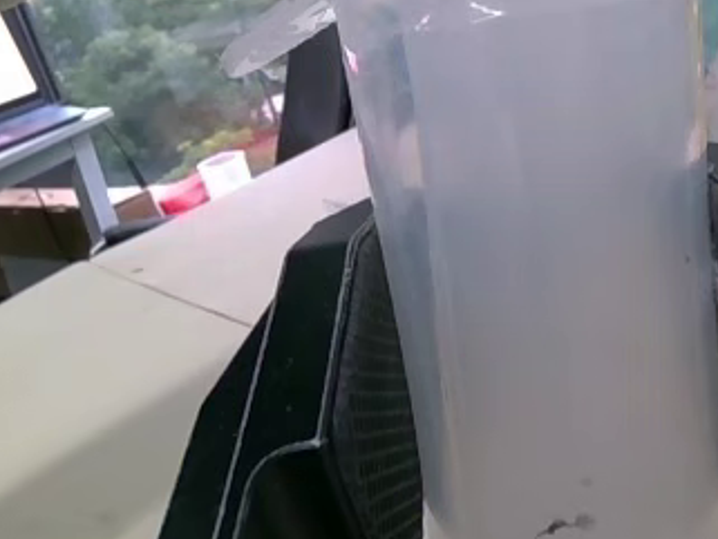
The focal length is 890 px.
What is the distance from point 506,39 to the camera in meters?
0.071

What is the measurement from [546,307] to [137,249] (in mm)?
566

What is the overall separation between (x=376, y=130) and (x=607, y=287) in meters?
0.025

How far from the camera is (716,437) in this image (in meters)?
0.083

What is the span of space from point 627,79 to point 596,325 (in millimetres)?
22

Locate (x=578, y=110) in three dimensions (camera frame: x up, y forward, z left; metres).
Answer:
(0.013, 0.072, -0.019)

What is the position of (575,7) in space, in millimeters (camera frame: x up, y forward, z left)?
(22, 70, -18)

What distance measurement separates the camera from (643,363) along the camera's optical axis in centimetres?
7.9

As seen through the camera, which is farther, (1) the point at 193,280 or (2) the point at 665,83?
(1) the point at 193,280

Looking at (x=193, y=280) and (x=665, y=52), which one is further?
(x=193, y=280)

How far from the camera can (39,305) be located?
1.850 feet

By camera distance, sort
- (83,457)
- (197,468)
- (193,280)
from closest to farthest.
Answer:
1. (197,468)
2. (83,457)
3. (193,280)

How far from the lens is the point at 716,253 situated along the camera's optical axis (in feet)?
0.258

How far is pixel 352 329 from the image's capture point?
7.4 cm

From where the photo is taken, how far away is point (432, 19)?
7.2cm

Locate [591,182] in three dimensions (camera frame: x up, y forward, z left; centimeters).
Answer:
(0.8, 7.4, -2.0)

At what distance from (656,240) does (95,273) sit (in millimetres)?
553

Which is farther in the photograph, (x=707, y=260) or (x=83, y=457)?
(x=83, y=457)

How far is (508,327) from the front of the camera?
0.079 meters

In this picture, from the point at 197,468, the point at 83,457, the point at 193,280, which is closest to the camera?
the point at 197,468

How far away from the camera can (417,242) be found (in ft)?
0.262

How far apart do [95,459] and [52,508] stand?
31 mm
